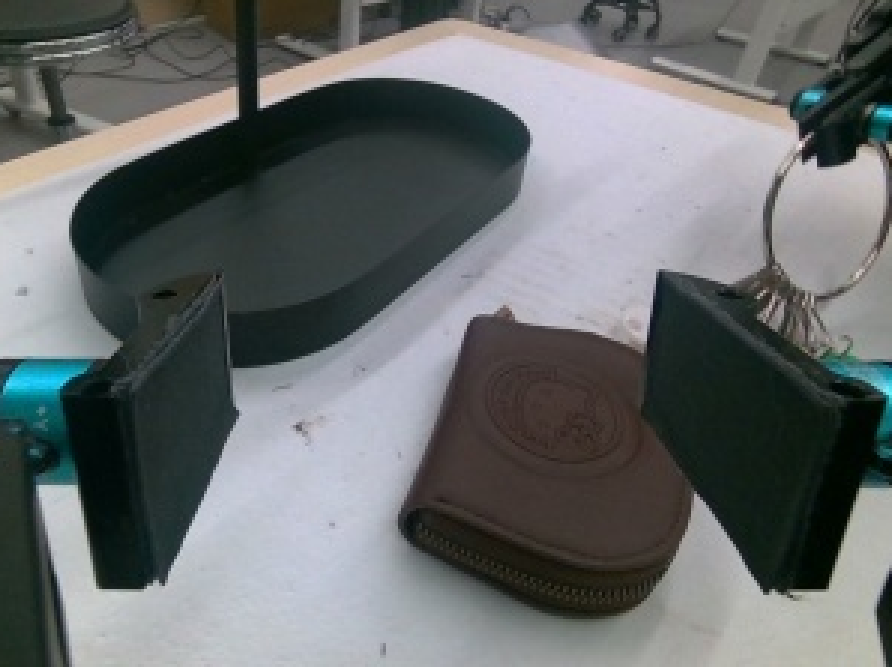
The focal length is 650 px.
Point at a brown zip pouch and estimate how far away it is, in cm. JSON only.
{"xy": [549, 468], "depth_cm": 21.0}
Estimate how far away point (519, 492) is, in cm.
20.2
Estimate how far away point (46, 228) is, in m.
0.345
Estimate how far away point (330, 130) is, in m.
0.449
